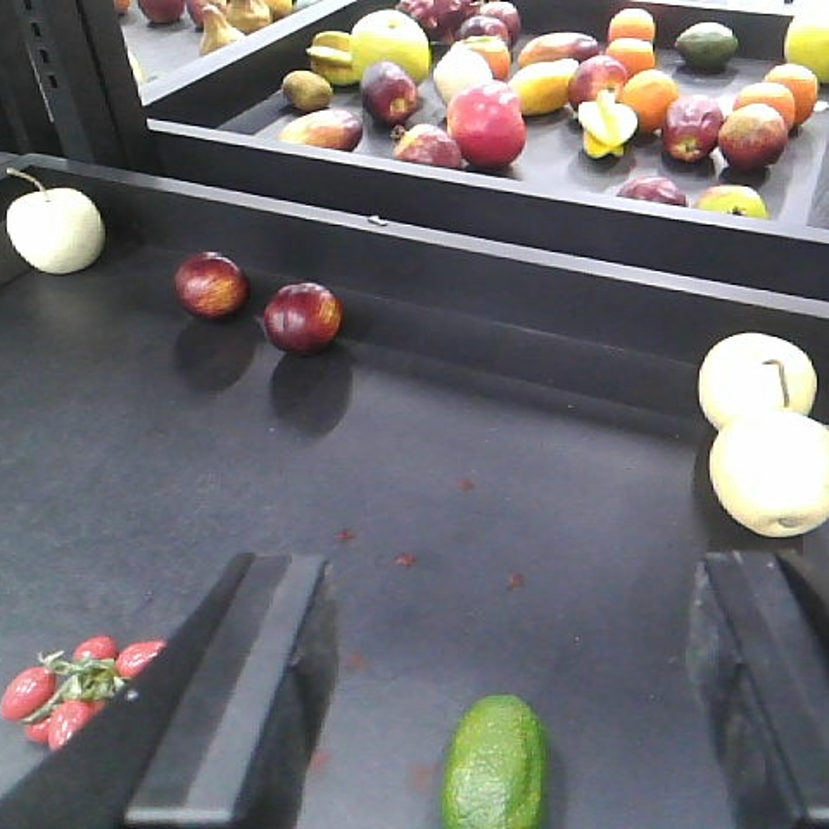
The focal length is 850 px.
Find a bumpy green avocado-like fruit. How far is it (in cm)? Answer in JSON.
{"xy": [498, 764], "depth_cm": 39.6}
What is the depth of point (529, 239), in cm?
84.9
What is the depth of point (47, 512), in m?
0.592
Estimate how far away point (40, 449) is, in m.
0.643
